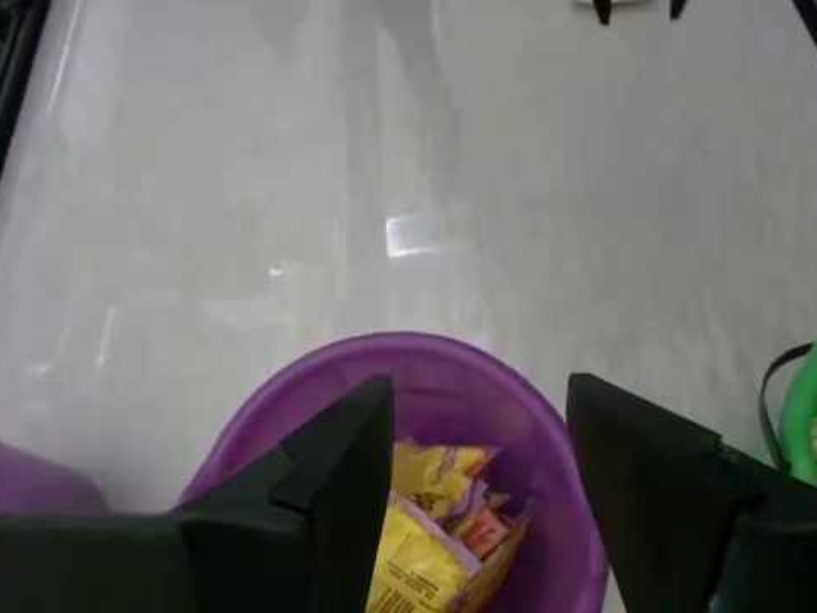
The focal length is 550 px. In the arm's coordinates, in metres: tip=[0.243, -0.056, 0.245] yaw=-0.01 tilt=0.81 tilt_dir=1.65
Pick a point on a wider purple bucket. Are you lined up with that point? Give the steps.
Wider purple bucket: pixel (470, 402)
Going straight down, the gripper lands at: (489, 514)
Error right in the picture ≈ -0.006 m
Error up in the picture ≈ 0.049 m
Picture right, in the arm's axes = (cos(yaw), sin(yaw)) = (cos(-0.01), sin(-0.01)) = (1.000, -0.010)
Picture up, in the arm's axes = (-sin(yaw), cos(yaw)) = (0.010, 1.000)
Move = error right × picture right + error up × picture up = -0.006 × (1.000, -0.010) + 0.049 × (0.010, 1.000) = (-0.006, 0.049) m
Target = tip + move = (0.243, -0.056) + (-0.006, 0.049) = (0.237, -0.007) m
Distance to move = √((-0.006)² + 0.049²) = 0.049 m
Lined up (within 0.02 m)? 0.049 ≥ 0.02, so no
